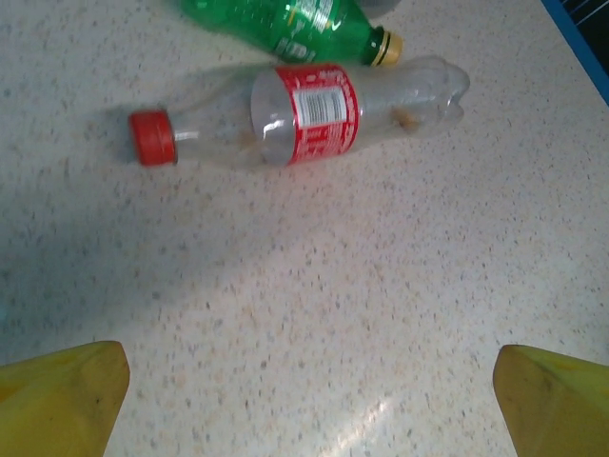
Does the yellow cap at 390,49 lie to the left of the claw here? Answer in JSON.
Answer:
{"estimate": false}
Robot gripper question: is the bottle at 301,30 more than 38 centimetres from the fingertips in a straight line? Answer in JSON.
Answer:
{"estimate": false}
